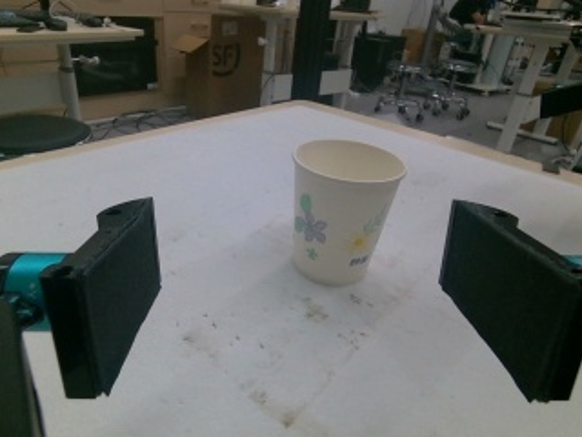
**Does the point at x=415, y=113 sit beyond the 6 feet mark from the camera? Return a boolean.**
true

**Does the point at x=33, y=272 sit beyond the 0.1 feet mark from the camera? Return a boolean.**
true

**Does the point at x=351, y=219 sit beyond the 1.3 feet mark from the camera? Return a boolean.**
false

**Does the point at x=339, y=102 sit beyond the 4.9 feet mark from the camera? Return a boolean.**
true

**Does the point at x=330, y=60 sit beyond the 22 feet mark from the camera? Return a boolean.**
false

